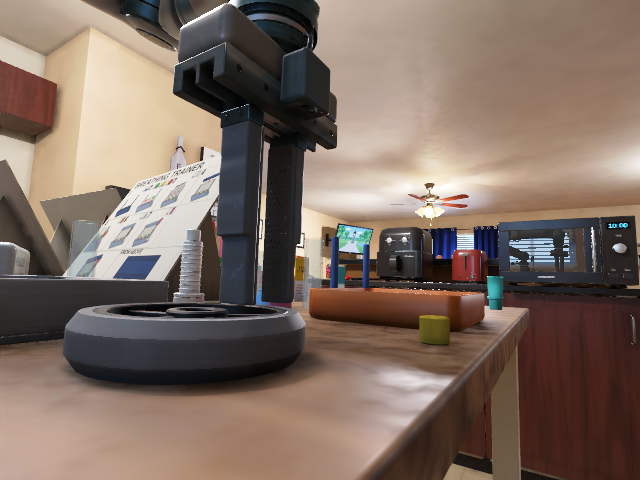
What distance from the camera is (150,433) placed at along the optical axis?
0.340 ft

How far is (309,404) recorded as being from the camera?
5.20 inches

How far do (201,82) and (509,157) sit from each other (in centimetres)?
485.3

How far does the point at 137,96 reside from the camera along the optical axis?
8.297 ft

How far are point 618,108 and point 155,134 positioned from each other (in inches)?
149.12

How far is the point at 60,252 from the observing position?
1.121m

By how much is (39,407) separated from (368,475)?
0.362 ft

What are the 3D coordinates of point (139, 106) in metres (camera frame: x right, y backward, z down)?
(-1.262, -2.539, -0.933)

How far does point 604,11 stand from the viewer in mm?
2022

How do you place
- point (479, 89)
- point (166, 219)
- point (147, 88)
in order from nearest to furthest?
point (166, 219) → point (147, 88) → point (479, 89)

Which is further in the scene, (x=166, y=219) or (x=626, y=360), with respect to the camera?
(x=626, y=360)

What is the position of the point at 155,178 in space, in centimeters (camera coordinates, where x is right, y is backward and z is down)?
(-36.5, -80.6, -13.6)

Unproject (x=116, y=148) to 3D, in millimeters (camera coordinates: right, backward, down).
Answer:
(-1341, -2393, -603)

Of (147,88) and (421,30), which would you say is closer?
(421,30)

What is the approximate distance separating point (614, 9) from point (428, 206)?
11.673 feet

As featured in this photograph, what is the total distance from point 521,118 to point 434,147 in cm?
96.0

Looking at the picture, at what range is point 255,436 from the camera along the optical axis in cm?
10.4

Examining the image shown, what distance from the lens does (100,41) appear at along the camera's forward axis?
2328 mm

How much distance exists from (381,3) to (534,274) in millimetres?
1637

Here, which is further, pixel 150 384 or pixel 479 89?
pixel 479 89

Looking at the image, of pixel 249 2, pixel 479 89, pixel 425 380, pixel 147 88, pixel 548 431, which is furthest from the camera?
pixel 479 89

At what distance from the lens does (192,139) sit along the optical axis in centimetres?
291.4

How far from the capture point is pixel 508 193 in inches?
238.91
